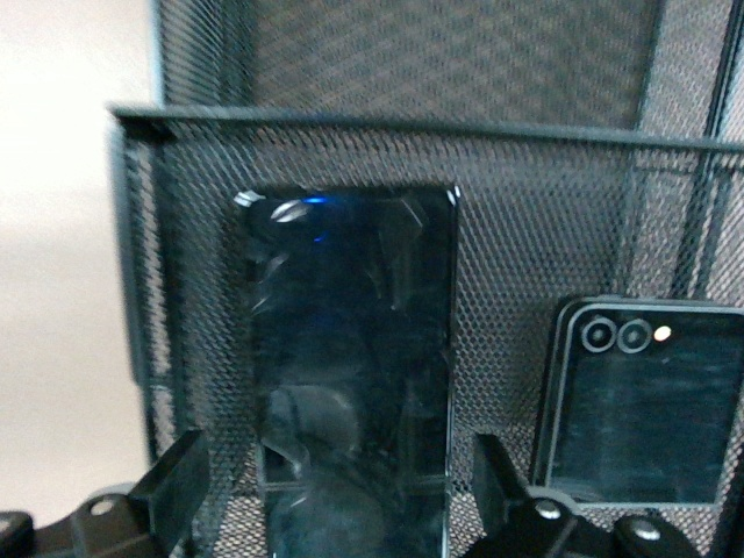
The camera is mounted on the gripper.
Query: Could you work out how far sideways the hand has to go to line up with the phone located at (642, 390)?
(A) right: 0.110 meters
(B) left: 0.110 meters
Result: (A) right: 0.110 meters
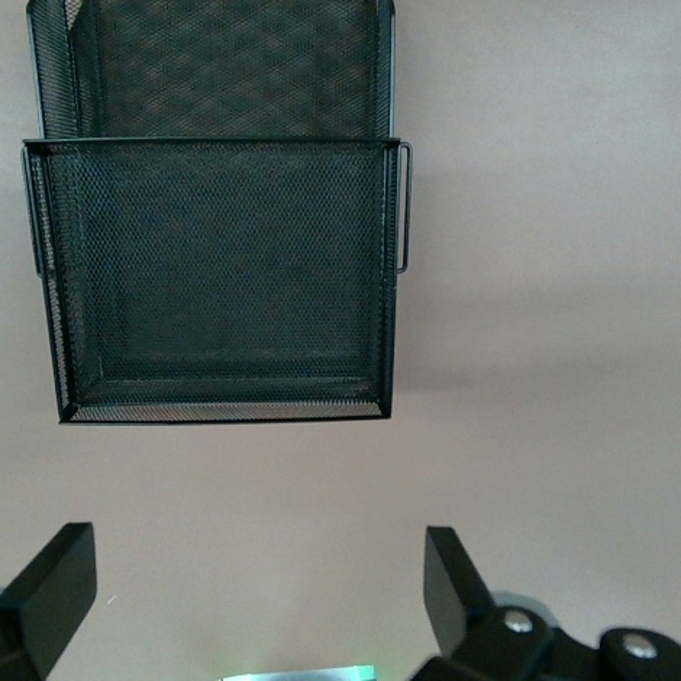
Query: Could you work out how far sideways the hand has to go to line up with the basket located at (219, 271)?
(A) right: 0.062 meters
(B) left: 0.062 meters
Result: (B) left: 0.062 meters
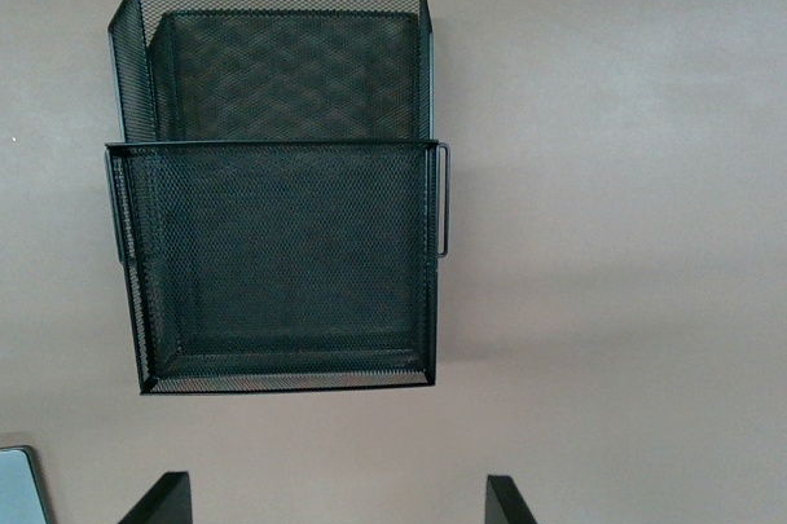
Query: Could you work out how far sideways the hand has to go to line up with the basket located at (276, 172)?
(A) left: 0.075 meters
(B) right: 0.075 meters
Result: (A) left: 0.075 meters
